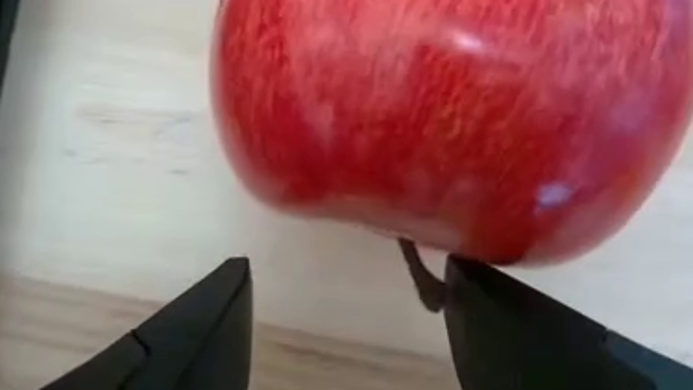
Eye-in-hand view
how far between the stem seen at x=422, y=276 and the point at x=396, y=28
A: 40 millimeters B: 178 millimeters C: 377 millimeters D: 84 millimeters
D: 84 millimeters

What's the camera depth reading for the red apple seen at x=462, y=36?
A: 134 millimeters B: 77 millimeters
B: 77 millimeters

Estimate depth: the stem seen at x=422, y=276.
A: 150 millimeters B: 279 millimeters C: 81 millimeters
A: 150 millimeters

